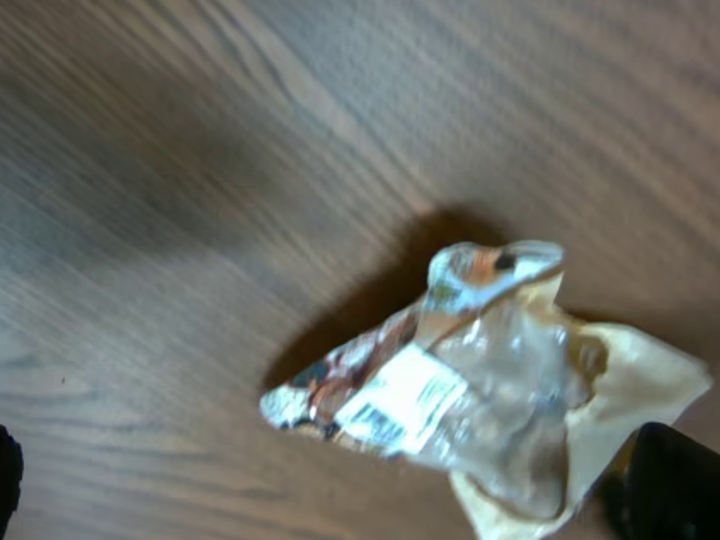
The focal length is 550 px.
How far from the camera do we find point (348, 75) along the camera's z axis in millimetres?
210

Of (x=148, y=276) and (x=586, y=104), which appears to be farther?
(x=586, y=104)

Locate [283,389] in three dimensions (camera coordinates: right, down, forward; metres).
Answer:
(-0.035, 0.053, 0.245)

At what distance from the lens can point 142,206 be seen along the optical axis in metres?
0.21

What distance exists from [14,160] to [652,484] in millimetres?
210

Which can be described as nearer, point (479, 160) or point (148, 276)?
point (148, 276)

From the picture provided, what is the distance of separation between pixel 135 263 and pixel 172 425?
83 mm

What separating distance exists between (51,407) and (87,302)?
0.179 ft

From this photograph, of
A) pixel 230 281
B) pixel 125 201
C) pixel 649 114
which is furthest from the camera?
pixel 649 114

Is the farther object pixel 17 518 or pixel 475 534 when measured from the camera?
pixel 475 534

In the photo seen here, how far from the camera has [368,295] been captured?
25.1 centimetres

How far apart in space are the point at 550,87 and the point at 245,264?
5.79 inches

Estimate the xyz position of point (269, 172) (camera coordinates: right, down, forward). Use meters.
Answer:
(-0.036, -0.038, 0.217)

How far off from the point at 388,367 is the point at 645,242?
14.7cm

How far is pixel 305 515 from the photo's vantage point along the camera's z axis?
0.30 metres

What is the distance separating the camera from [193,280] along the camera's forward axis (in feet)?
0.74

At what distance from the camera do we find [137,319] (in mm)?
226

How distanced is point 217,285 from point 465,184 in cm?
11.5

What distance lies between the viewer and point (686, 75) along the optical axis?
252mm

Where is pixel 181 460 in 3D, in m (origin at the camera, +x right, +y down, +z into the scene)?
(-0.086, 0.092, 0.260)

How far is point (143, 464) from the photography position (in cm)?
25.5

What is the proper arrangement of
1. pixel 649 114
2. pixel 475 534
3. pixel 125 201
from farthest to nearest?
pixel 475 534
pixel 649 114
pixel 125 201

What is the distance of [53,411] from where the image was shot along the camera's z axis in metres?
0.23
